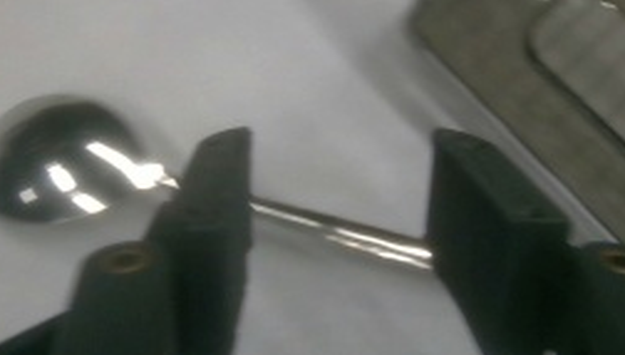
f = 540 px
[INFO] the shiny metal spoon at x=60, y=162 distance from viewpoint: 14.5 cm
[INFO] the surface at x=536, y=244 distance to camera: 7.3 cm
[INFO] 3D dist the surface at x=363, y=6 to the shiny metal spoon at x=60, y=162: 10.7 cm
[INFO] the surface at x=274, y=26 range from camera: 17.2 cm
